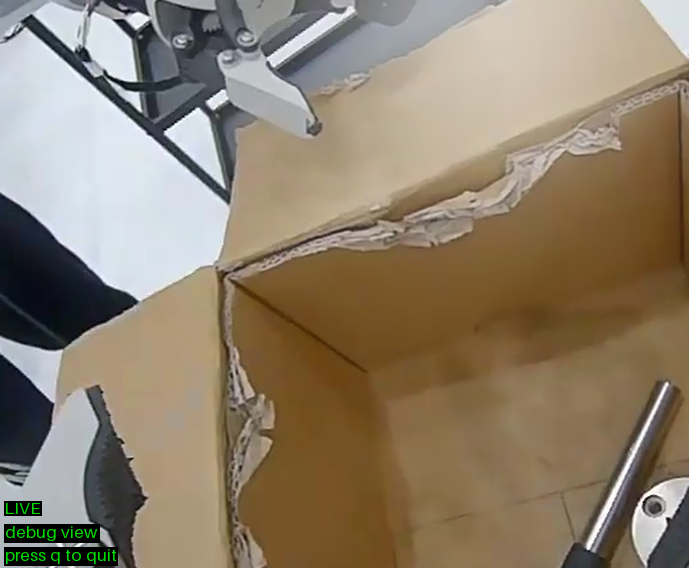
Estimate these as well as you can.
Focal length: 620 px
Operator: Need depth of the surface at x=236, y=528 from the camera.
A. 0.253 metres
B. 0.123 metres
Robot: A
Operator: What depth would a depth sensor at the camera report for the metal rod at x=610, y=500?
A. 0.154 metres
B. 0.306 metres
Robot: B
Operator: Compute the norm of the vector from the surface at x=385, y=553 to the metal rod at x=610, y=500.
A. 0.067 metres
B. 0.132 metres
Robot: B
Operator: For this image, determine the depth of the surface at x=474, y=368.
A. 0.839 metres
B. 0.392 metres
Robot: B
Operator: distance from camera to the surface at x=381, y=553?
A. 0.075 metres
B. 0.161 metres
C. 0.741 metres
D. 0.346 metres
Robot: D
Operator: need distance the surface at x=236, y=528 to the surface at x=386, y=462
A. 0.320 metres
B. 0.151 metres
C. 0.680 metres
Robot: B
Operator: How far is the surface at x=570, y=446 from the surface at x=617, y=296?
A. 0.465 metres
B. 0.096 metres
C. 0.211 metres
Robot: B
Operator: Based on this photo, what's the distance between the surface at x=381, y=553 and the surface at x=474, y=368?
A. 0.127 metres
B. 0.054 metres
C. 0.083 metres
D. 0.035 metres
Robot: A
